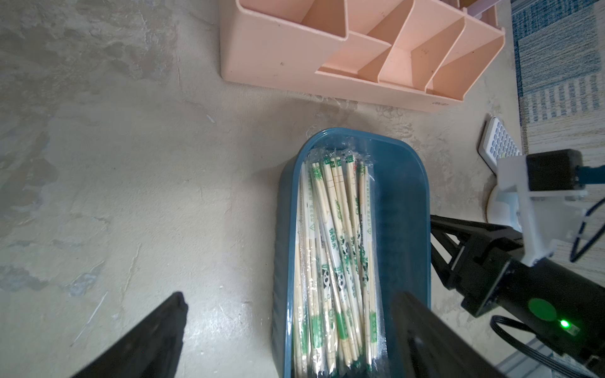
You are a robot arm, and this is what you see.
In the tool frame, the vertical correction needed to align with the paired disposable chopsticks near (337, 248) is 74 mm down.
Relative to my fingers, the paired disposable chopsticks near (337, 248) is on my right.
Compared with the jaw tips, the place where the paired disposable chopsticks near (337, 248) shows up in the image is higher.
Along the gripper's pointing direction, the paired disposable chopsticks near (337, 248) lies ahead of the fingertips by 112 mm.
